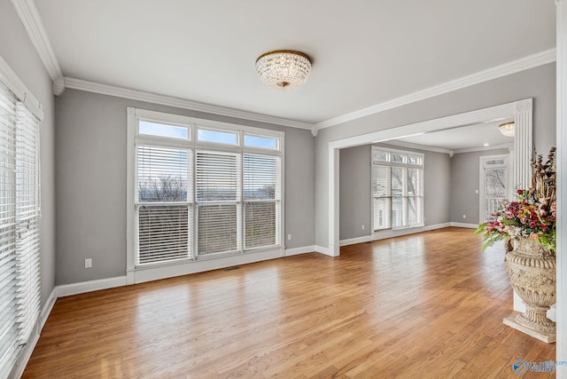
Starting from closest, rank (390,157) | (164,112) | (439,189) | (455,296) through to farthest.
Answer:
(455,296) → (164,112) → (390,157) → (439,189)

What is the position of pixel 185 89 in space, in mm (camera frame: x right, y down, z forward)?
(-1371, -1402, 3787)

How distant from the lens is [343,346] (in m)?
2.33

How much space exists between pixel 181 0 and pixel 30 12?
1.20 meters

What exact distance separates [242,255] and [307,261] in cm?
123

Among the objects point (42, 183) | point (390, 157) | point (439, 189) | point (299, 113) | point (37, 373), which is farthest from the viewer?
point (439, 189)

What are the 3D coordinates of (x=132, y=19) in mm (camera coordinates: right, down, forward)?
(-1251, -1409, 2240)

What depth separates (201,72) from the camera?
3250 mm

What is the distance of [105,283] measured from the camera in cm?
370

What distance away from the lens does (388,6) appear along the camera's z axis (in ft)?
6.79

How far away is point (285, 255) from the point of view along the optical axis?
545 centimetres

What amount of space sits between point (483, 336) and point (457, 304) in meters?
0.72

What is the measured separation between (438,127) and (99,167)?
4.62m

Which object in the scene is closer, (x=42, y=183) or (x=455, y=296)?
(x=42, y=183)

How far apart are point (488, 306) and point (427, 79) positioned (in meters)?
2.80

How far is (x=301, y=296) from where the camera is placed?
3414mm

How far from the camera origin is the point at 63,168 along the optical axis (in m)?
3.43

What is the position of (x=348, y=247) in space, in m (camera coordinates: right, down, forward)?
(1.53, 1.36, 6.37)

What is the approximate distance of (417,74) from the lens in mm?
3264

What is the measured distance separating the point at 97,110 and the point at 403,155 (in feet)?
24.8

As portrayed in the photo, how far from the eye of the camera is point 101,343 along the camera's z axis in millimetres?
2402

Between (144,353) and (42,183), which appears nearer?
(144,353)

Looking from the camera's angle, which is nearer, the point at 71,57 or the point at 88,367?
the point at 88,367
